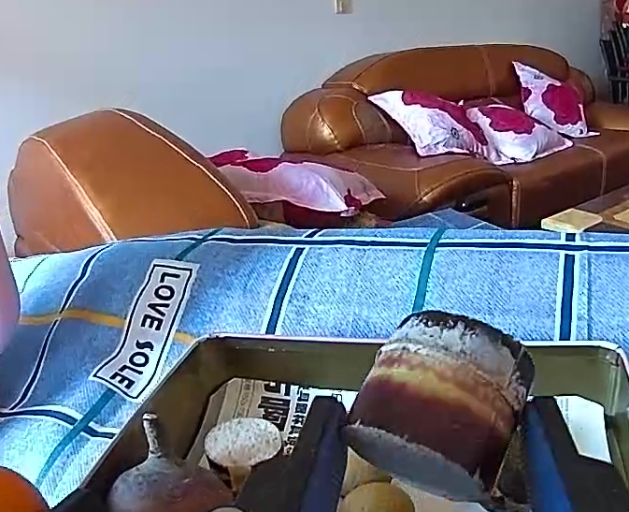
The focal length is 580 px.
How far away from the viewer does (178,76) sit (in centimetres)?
225.4

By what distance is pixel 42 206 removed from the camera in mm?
1286

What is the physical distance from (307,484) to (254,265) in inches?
10.25

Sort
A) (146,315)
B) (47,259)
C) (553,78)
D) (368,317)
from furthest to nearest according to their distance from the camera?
(553,78), (47,259), (146,315), (368,317)

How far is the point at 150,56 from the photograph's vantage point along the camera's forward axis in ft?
7.109

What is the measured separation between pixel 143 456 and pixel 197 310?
0.436ft

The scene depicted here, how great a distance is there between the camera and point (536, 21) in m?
3.279

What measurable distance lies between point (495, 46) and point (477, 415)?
319.1 centimetres

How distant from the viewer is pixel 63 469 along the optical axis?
0.250 meters

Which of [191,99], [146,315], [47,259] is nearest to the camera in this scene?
[146,315]

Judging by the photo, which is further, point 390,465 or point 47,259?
point 47,259

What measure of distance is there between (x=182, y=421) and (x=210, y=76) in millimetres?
2269

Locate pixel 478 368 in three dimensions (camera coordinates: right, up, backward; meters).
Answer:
(0.031, -0.022, -0.105)

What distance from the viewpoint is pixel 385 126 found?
7.592ft

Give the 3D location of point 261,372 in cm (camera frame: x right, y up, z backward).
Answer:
(-2.8, -5.7, -28.4)

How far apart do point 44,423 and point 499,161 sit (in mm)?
2183

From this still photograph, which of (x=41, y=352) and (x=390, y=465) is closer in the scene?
(x=390, y=465)

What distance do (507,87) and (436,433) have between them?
3014 millimetres

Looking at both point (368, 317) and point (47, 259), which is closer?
point (368, 317)

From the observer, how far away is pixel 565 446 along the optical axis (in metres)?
0.089

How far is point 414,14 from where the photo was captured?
280.2 cm

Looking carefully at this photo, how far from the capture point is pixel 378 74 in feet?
8.163

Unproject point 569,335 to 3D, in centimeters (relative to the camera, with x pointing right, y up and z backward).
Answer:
(12.6, -4.0, -26.5)
